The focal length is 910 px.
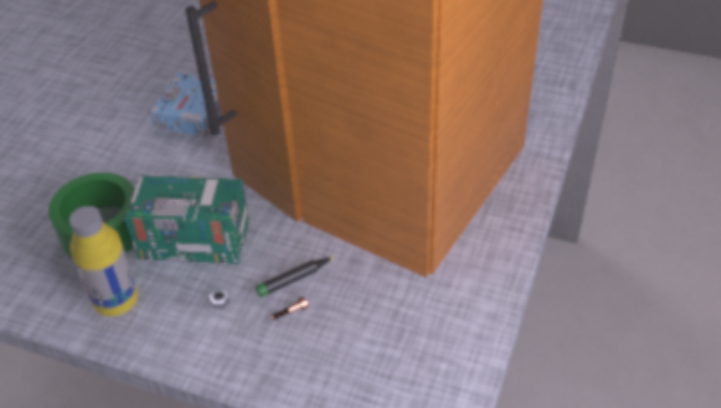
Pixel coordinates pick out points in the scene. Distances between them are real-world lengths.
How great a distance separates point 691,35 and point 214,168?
62.70 inches

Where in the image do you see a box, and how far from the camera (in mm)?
(189, 220), 987 mm

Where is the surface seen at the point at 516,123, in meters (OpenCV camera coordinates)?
(0.184, -0.095, 1.080)

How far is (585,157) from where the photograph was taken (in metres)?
1.757

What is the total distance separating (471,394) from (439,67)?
12.94 inches

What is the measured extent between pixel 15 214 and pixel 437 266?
0.514 metres

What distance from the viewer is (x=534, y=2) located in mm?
969

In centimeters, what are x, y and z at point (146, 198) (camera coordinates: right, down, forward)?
(-23.8, -0.6, 101.1)

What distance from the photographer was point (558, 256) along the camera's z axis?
1.912m

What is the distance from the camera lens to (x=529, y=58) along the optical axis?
102.7cm

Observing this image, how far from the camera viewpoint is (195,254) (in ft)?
3.369

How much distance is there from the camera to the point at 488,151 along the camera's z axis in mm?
1023

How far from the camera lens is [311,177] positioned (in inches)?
39.51

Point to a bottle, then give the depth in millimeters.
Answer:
(101,263), 927 millimeters

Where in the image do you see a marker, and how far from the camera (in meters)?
[292,275], 1.002 meters

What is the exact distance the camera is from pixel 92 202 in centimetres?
109.1

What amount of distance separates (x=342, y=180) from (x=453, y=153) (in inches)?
5.04
